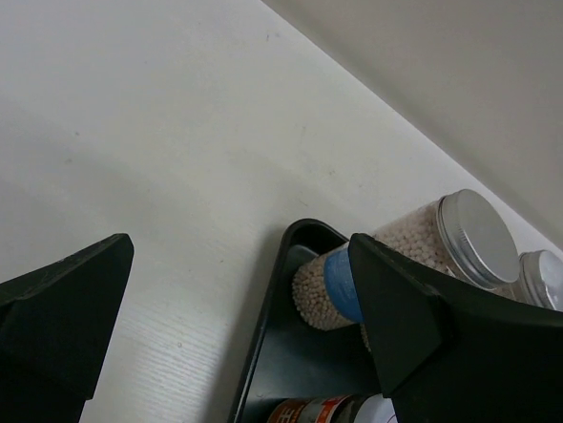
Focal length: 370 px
(1) With respect to the gripper, is the white-topped jar at <538, 286> located on the left or on the right?
Solution: Right.
(2) Which side would I find the tray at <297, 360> on relative to my fingers, left or right?
Solution: Right.
(3) How deep is the white-topped jar at <538, 286> relative to the fingertips, in the gripper's pointing direction in inches?
Solution: 0.7 inches.
(4) I'd like the distance from the camera to the tray. [inches]
Solution: 11.1 inches.
